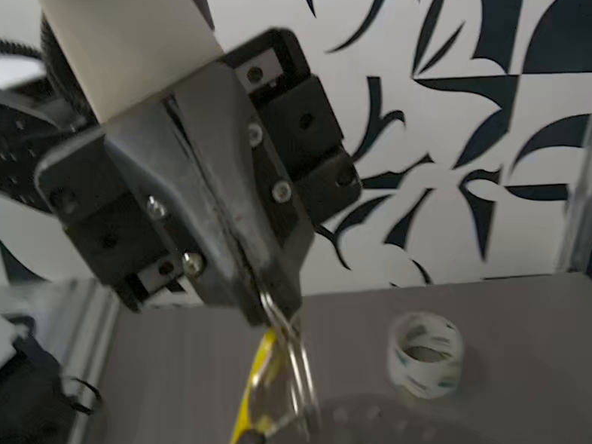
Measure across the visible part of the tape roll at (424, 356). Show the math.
Physical size ≈ 9.9 cm
Edges: (420, 397), (431, 313)
Apparent size = √((431 - 420)² + (397 - 313)²) = 85 px
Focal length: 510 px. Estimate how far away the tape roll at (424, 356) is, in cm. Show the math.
Distance from the camera = focal length · physical size / apparent size = 510 · 9.9 / 85 = 59.4 cm
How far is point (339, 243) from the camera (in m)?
0.811
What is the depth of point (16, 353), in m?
0.435
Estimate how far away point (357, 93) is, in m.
0.715
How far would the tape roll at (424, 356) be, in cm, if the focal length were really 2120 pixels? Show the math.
Distance from the camera = focal length · physical size / apparent size = 2120 · 9.9 / 85 = 246.9 cm
